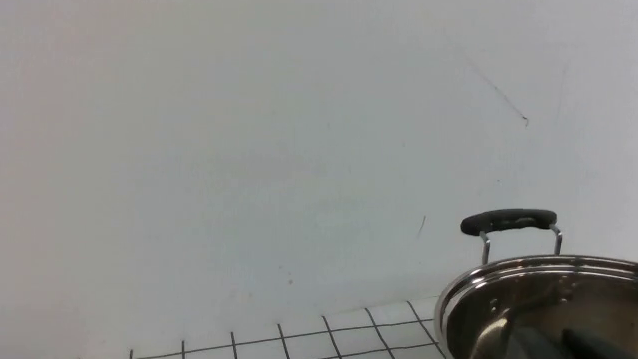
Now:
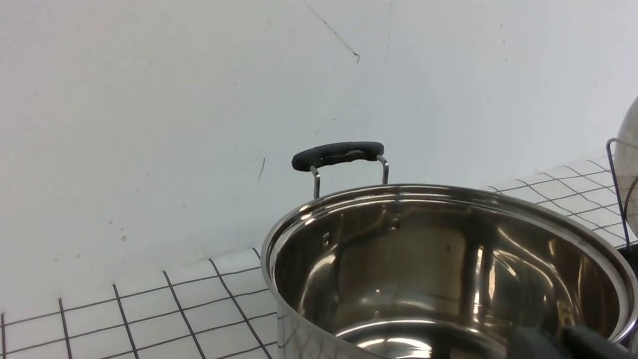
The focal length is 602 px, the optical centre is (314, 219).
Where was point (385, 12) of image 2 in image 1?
[561, 77]
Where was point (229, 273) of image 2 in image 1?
[385, 324]
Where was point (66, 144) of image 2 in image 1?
[253, 194]
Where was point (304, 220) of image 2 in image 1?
[475, 283]
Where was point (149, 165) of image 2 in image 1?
[321, 216]
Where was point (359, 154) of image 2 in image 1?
[530, 222]
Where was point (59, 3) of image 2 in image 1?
[262, 71]
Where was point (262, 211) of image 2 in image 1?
[419, 266]
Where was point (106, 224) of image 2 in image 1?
[278, 268]
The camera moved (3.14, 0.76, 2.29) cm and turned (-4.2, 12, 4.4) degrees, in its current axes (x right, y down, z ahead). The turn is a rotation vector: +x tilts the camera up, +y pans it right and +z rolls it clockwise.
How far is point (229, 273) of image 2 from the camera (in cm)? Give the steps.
In image 1: (385, 324)
Lens distortion: small
Without the rotation = (385, 324) rotated by (4.2, -12, -4.4) degrees = (264, 278)
Shift in x = 264 - 229 = 35 px
Pixels from centre = 264 - 314 = -50 px
Depth = (focal length × move right - pixels from centre × move ahead) / shift = (602 × 3.14 - (-50) × 2.29) / 35 = (1890.28 - (-114.5)) / 35 = 2004.78 / 35 = 57.3 cm
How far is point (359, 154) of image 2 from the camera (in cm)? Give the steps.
In image 1: (530, 222)
Lens distortion: small
Without the rotation = (530, 222) rotated by (4.2, -12, -4.4) degrees = (394, 168)
Shift in x = 394 - 359 = 35 px
Pixels from centre = 394 - 314 = 80 px
Depth = (focal length × move right - pixels from centre × move ahead) / shift = (602 × 3.14 - 80 × 2.29) / 35 = (1890.28 - 183.2) / 35 = 1707.08 / 35 = 48.8 cm
